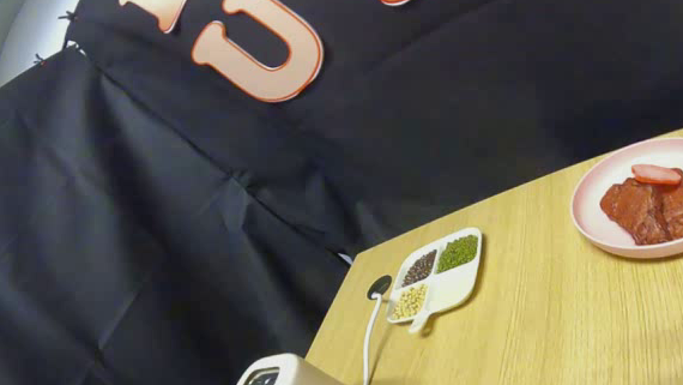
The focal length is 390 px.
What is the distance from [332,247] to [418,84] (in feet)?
2.019

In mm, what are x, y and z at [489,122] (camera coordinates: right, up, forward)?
(254, 155, 670)

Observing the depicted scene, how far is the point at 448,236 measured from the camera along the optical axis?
61.0 centimetres

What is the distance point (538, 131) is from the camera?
62.3 cm

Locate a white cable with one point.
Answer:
(367, 342)

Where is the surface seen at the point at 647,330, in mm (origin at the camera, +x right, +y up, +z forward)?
(256, -118, 237)

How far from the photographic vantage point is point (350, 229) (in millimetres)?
1107

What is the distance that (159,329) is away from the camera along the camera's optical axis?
890 mm

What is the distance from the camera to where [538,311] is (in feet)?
1.175

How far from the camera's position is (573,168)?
548 millimetres

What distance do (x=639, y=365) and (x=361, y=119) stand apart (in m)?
0.718

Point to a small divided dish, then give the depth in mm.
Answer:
[440, 277], 526 mm

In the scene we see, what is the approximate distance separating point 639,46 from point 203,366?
1.195m

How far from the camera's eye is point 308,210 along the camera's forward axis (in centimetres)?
111.8

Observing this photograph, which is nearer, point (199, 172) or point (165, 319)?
point (165, 319)

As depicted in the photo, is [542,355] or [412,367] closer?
[542,355]

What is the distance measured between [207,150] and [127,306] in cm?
55.9

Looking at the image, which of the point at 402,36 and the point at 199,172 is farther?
the point at 199,172

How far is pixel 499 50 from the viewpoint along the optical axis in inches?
22.44
